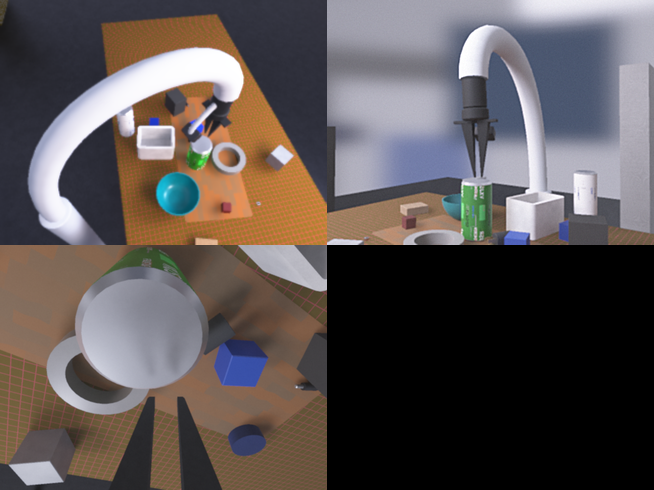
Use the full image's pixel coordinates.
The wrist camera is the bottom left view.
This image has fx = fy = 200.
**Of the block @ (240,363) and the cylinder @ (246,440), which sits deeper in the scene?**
cylinder

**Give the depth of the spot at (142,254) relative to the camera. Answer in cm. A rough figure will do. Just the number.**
12

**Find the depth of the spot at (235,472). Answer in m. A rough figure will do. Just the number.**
0.41

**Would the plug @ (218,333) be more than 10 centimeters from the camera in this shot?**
Yes.

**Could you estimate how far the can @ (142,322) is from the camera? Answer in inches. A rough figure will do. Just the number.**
4

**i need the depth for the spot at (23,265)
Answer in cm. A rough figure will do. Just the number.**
19

